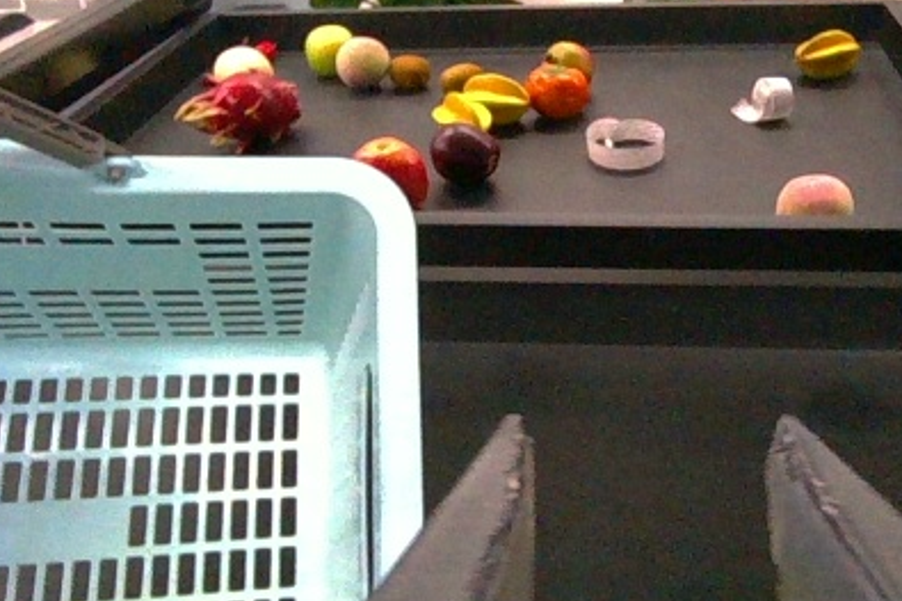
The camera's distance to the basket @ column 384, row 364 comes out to 38 cm.
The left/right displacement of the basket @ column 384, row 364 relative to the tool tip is 8 cm to the left.
